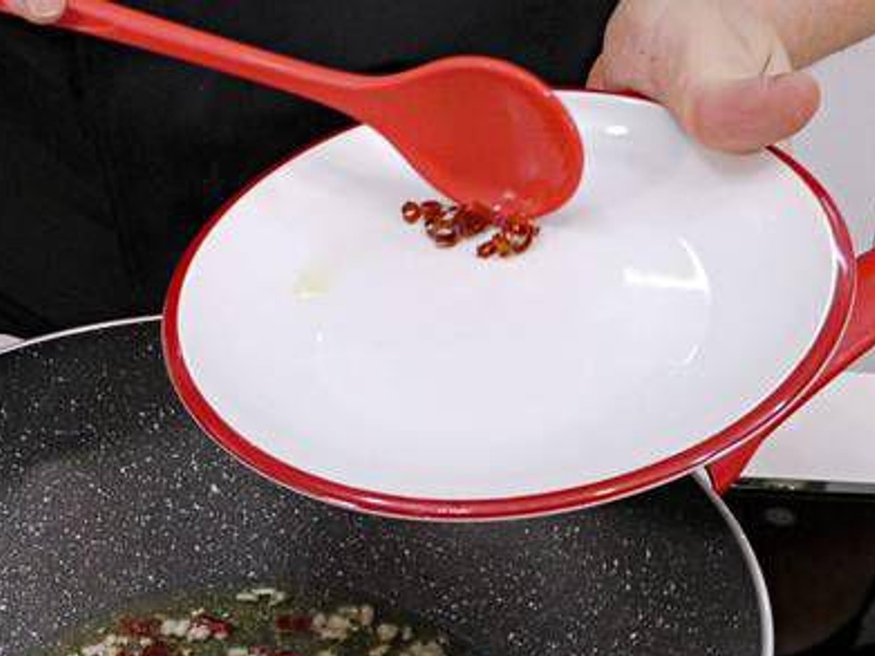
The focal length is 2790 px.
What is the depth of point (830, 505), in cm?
98.0
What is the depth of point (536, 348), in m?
0.866
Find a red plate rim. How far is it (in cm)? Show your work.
Location: (532, 499)
Edge pixels: (198, 424), (825, 363)
Size in the image = √((825 - 198)² + (424 - 363)²) = 630 px
True size ≈ 18.4 cm
Depth = focal length × true size / size in the image = 2790 × 18.4 / 630 = 81.5 cm
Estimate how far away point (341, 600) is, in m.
0.998
